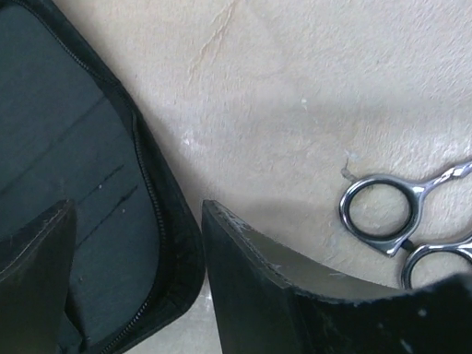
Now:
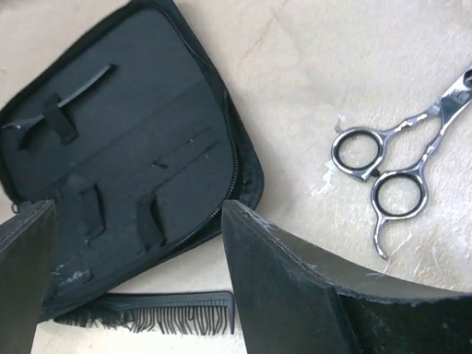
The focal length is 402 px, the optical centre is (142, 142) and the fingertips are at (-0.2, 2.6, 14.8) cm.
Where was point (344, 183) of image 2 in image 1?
[358, 254]
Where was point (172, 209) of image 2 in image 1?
[90, 291]
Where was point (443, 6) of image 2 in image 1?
out of view
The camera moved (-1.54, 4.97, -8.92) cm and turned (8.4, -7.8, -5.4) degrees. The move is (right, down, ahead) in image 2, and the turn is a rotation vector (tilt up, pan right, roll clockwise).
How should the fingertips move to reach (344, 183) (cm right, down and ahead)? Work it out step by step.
In image 1: (358, 254)
Lens distortion: small
With the camera's turn undone = (358, 254) rotated by (-8.4, 7.8, 5.4) degrees = (434, 361)
Parallax in y = 361 - 183 = 178 px
Pixels from centre = 361 - 142 = 219 px
Depth = (focal length * move down - pixels from centre * move ahead) / parallax = (402 * 4.97 - 219 * (-8.92)) / 178 = (1997.94 - (-1953.48)) / 178 = 3951.42 / 178 = 22.2 cm
Right of the camera = (x - centre x) * depth / focal length = (344 - 142) * 22.2 / 402 = 11.2 cm
Down from the camera = (y - centre y) * depth / focal length = (183 - 142) * 22.2 / 402 = 2.3 cm
Offset = (right, down, depth) - fingertips = (11.2, 2.3, 22.2) - (-0.2, 2.6, 14.8) = (11.4, -0.3, 7.4) cm
Between the fingers? no
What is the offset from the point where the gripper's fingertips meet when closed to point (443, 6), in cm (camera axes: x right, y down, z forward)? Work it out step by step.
In image 1: out of view, so can't triangulate
Depth ~ 21.2 cm
Right of the camera ~ 16.2 cm
Down from the camera ~ -7.2 cm
Offset = (right, down, depth) - fingertips = (16.2, -7.2, 21.2) - (-0.2, 2.6, 14.8) = (16.4, -9.8, 6.4) cm
Between the fingers? no
